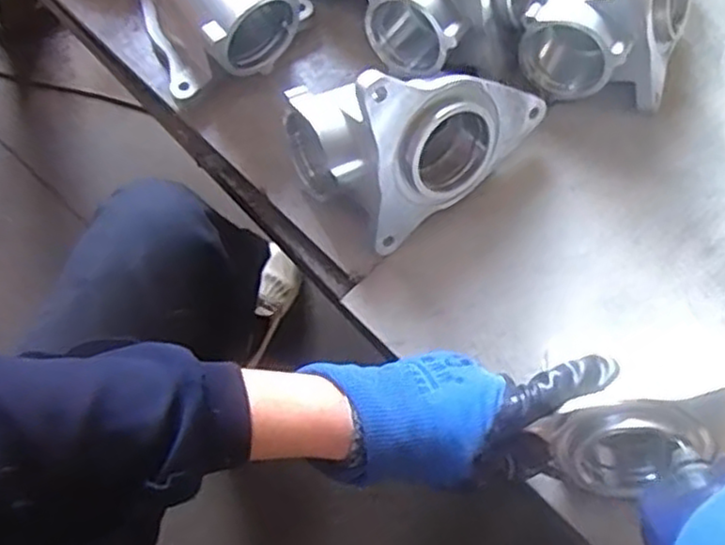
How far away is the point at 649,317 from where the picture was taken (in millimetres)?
532

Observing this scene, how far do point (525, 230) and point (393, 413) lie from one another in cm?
21.7

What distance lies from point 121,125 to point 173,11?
56.9 centimetres

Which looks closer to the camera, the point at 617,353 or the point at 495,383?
the point at 495,383

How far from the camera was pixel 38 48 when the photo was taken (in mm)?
1117

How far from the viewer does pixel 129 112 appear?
1.102 m

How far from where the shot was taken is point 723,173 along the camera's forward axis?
0.574m

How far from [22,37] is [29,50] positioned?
0.105 ft

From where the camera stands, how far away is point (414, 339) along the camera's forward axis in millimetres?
522

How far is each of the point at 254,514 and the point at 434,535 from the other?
0.738ft

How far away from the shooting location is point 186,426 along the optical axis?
1.174 ft

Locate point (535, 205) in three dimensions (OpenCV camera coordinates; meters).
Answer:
(0.136, -0.053, 0.566)

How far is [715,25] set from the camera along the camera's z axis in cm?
62.0

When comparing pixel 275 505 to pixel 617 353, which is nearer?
pixel 617 353

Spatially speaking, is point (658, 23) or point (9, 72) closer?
point (658, 23)

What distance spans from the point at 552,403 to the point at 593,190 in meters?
0.211

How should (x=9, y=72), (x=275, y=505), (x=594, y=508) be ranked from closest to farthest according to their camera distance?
(x=594, y=508) → (x=275, y=505) → (x=9, y=72)

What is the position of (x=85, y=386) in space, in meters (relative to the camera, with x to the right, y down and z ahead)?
(-0.132, 0.054, 0.345)

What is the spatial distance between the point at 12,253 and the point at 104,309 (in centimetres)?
59.7

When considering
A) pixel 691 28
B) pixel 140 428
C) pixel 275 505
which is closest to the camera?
pixel 140 428

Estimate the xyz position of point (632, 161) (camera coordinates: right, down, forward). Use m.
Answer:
(0.216, -0.089, 0.580)

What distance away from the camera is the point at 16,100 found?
113.0cm

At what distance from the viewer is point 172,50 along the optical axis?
23.64 inches
